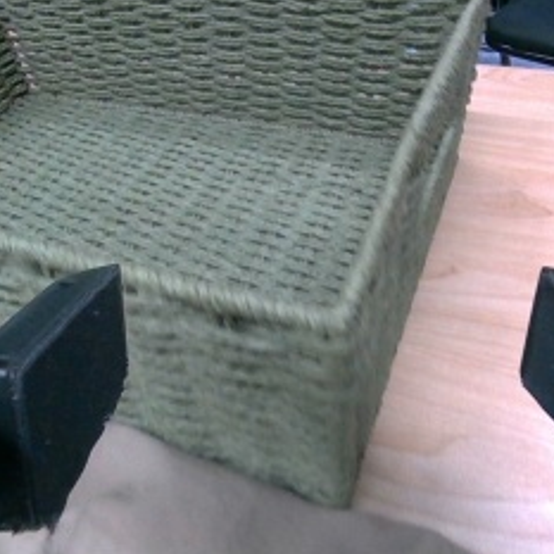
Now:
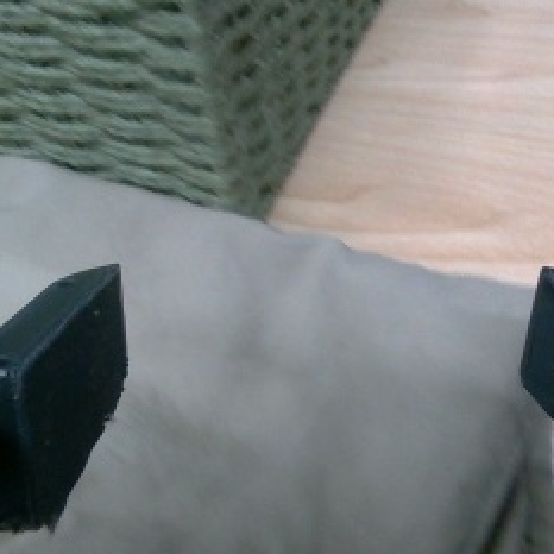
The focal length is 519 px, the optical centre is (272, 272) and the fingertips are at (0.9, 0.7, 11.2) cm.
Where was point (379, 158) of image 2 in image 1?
[461, 398]
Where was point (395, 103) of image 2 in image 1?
[470, 326]
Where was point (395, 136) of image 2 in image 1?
[475, 370]
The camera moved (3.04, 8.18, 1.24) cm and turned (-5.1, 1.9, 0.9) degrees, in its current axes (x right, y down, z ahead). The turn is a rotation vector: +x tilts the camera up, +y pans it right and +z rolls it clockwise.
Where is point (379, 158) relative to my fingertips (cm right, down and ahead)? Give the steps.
Same point in image 1: (461, 398)
Lens distortion: small
Without the rotation = (461, 398) rotated by (5.1, -1.9, -0.9) degrees = (440, 346)
Disparity in y = 346 - 158 = 188 px
Pixels from centre = 346 - 272 = 74 px
Depth = (focal length * move down - pixels from centre * move ahead) / disparity = (519 * 8.18 - 74 * 1.24) / 188 = (4245.42 - 91.76) / 188 = 4153.66 / 188 = 22.1 cm
Right of the camera = (x - centre x) * depth / focal length = (379 - 272) * 22.1 / 519 = 4.6 cm
Down from the camera = (y - centre y) * depth / focal length = (158 - 272) * 22.1 / 519 = -4.9 cm
Offset = (right, down, depth) - fingertips = (4.6, -4.9, 22.1) - (0.9, 0.7, 11.2) = (3.7, -5.6, 10.9) cm
Between the fingers? no
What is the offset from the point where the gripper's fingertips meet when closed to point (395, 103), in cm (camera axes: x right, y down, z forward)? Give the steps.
Same point in image 1: (470, 326)
Lens distortion: small
Without the rotation = (470, 326) rotated by (5.1, -1.9, -0.9) degrees = (450, 276)
Disparity in y = 276 - 103 = 173 px
Pixels from centre = 276 - 272 = 4 px
Depth = (focal length * move down - pixels from centre * move ahead) / disparity = (519 * 8.18 - 4 * 1.24) / 173 = (4245.42 - 4.96) / 173 = 4240.46 / 173 = 24.5 cm
Right of the camera = (x - centre x) * depth / focal length = (395 - 272) * 24.5 / 519 = 5.8 cm
Down from the camera = (y - centre y) * depth / focal length = (103 - 272) * 24.5 / 519 = -8.0 cm
Offset = (right, down, depth) - fingertips = (5.8, -8.0, 24.5) - (0.9, 0.7, 11.2) = (4.9, -8.7, 13.3) cm
Between the fingers? no
